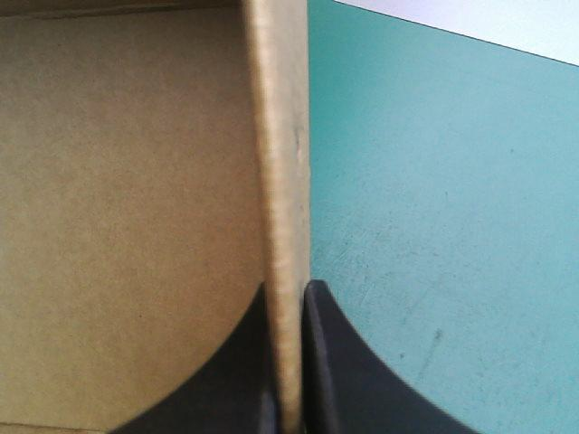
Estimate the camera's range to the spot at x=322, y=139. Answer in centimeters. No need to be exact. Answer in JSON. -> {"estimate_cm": 51}
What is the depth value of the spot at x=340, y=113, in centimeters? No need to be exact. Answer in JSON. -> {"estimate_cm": 52}
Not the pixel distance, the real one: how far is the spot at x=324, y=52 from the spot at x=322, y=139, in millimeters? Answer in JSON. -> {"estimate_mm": 129}
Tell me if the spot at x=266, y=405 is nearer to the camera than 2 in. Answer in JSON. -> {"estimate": false}
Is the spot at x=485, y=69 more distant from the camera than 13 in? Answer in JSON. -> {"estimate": true}
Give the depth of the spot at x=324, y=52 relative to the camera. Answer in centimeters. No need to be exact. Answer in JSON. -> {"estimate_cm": 57}
